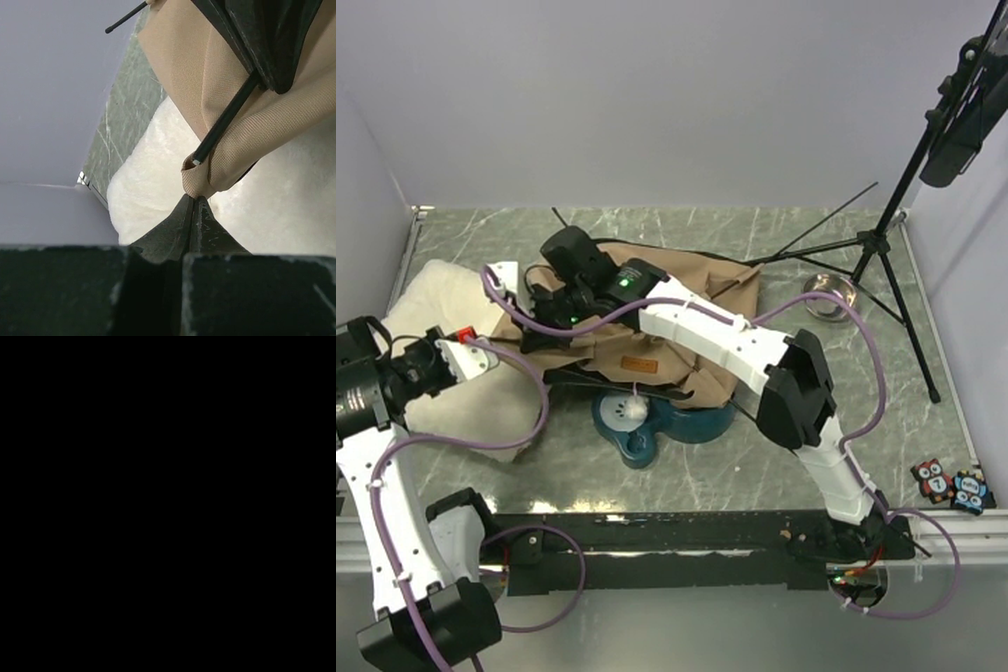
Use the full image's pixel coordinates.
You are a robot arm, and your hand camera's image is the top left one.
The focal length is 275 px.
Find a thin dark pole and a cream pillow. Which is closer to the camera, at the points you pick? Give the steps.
Thin dark pole: at (226, 119), depth ≈ 13.4 cm
Cream pillow: at (306, 189), depth ≈ 22.7 cm
Comparison: 13.4 < 22.7
Answer: thin dark pole
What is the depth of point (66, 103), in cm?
58.1
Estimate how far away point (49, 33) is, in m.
0.497
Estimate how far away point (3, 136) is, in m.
0.532
